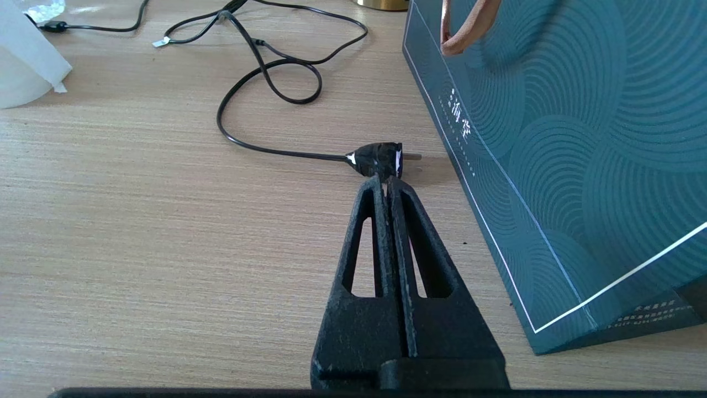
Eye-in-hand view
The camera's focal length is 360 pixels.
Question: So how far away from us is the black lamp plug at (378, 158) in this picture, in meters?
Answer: about 0.270 m

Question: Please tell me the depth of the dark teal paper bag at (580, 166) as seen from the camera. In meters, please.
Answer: about 0.158 m

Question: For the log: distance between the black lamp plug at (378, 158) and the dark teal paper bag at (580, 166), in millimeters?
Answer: about 140 mm

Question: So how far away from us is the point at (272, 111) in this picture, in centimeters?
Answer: about 33.0 cm

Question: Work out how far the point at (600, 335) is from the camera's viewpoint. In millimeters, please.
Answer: about 185 mm

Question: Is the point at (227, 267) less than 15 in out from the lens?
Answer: yes

